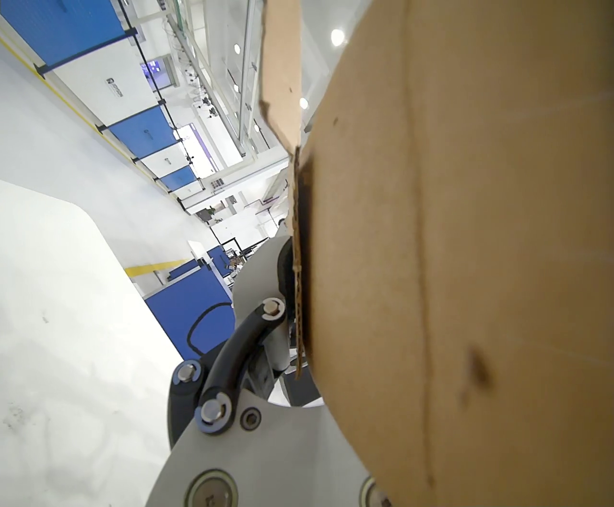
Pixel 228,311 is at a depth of 44in.
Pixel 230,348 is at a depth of 3in.
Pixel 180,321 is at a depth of 42in.
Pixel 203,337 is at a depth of 43in.
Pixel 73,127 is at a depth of 96in.
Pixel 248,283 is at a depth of 4in.
